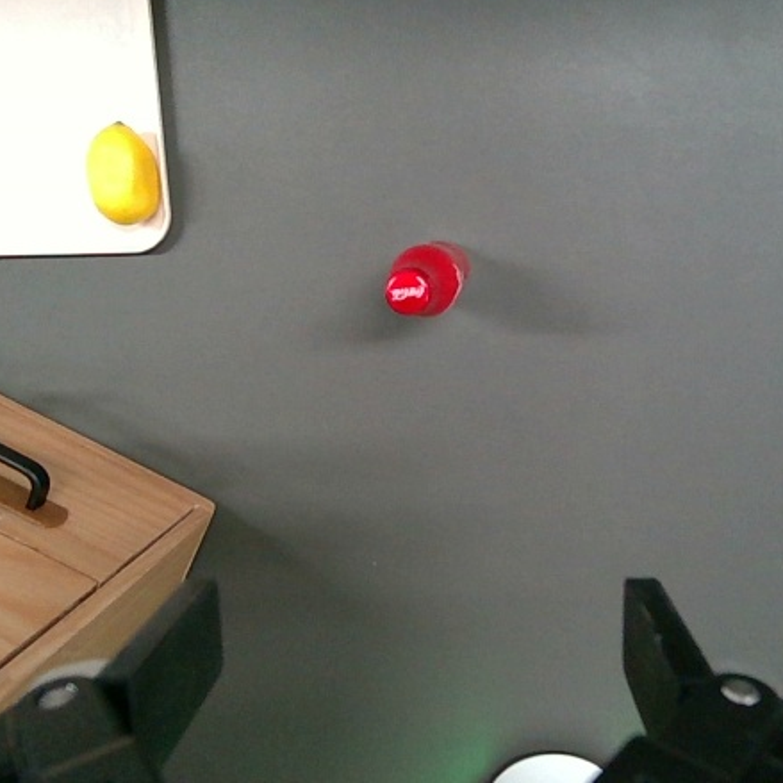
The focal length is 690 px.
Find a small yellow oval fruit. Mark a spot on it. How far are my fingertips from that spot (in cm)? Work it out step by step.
Where the fingertips would meet: pixel (415, 591), depth ≈ 15.5 cm
Small yellow oval fruit: pixel (122, 168), depth ≈ 55.8 cm
Forward = object depth - fingertip depth = 55.8 - 15.5 = 40.3 cm
Right of the fingertips ≈ -26.5 cm
Down from the fingertips ≈ -20.6 cm
Total distance = sqrt(forward^2 + right^2 + down^2) = sqrt(40.3^2 + (-26.5)^2 + (-20.6)^2) = 52.4 cm
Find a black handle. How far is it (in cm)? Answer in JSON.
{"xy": [40, 478], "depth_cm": 52.1}
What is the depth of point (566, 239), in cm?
59.3
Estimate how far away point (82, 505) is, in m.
0.559
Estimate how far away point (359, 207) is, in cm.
59.9
